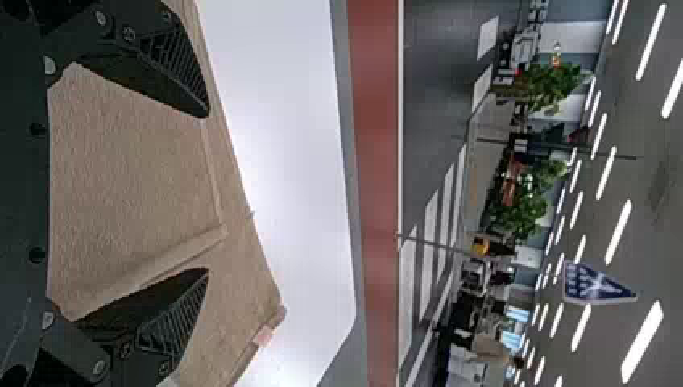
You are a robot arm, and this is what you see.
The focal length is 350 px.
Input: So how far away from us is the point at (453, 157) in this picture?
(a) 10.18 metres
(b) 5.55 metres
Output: (b) 5.55 metres
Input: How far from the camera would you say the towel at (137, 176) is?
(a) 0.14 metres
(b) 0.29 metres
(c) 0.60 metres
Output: (b) 0.29 metres
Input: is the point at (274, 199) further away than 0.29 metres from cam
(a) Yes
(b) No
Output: (a) Yes
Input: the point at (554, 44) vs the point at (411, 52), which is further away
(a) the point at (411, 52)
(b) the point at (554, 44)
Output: (b) the point at (554, 44)
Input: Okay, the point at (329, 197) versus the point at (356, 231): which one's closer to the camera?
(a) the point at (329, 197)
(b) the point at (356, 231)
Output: (a) the point at (329, 197)
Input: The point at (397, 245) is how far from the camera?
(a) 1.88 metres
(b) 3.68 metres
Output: (b) 3.68 metres
